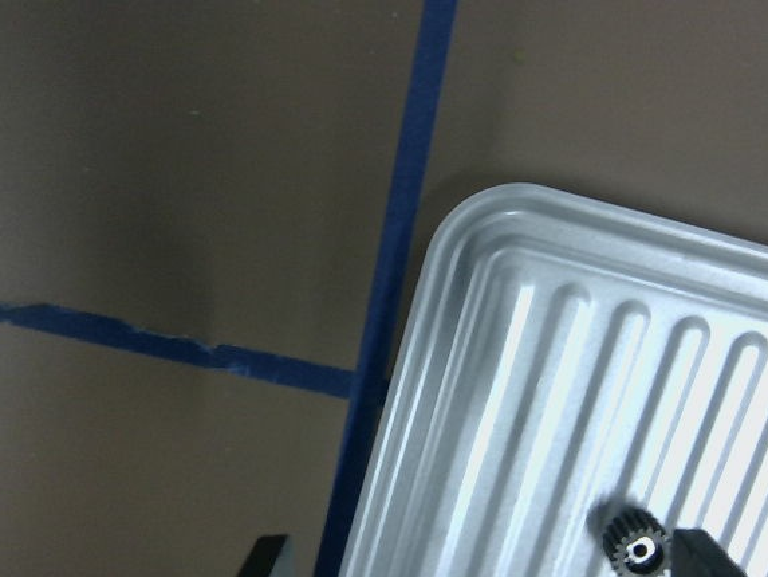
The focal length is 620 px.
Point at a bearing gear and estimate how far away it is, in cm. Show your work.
Location: (635, 542)
Edge pixels: (609, 558), (666, 532)
Size in the image = √((666 - 609)² + (558 - 532)²) = 63 px
Real size ≈ 2.1 cm
Depth = focal length · real size / size in the image = 620 · 2.1 / 63 = 20.7 cm
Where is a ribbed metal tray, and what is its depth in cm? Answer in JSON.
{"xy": [603, 354], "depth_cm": 20.3}
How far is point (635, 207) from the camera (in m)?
0.197
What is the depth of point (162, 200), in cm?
20.1
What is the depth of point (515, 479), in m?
0.211
